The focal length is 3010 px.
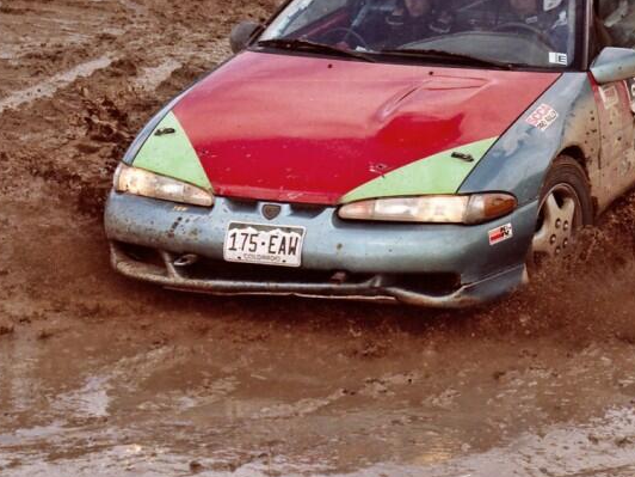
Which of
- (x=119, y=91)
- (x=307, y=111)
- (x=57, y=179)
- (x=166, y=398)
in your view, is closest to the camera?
(x=166, y=398)

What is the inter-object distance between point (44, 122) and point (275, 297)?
5847mm

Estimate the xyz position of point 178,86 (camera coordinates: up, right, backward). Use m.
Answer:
(1.00, -0.91, -19.74)

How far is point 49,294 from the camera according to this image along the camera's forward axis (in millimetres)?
12746

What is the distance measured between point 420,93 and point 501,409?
2.73 m

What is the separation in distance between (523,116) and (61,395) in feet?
9.25

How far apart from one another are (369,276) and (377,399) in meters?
1.13

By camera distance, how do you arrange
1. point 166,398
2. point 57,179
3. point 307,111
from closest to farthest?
point 166,398 < point 307,111 < point 57,179

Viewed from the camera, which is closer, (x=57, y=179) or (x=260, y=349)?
(x=260, y=349)

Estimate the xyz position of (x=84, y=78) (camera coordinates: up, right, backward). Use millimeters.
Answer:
(1050, -1532, -19737)

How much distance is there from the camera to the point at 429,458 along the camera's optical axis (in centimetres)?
976

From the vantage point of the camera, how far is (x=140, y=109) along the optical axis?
61.2 ft

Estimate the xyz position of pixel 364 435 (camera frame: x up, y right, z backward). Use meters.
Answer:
(-0.66, 0.16, -10.12)

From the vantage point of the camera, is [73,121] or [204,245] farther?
[73,121]

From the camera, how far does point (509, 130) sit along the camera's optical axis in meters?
12.5

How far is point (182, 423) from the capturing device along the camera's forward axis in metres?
10.3

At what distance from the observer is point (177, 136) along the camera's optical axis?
12.9 m

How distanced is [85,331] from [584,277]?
226 cm

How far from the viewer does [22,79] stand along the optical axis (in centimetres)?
1965

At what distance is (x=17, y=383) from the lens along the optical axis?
36.2 ft

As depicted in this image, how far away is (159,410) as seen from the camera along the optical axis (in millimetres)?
10502

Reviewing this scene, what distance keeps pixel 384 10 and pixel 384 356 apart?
3.18m

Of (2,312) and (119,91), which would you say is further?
(119,91)
